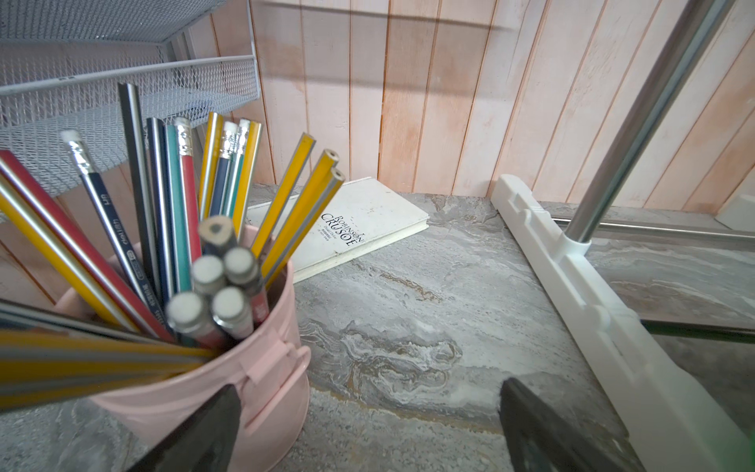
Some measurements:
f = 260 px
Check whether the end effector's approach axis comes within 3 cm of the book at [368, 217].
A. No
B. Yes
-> A. No
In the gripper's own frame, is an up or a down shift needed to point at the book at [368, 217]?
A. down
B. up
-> A. down
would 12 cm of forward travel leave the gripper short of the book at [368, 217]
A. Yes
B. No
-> A. Yes
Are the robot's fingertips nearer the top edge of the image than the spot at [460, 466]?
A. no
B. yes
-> B. yes
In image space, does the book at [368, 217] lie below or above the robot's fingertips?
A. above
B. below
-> A. above
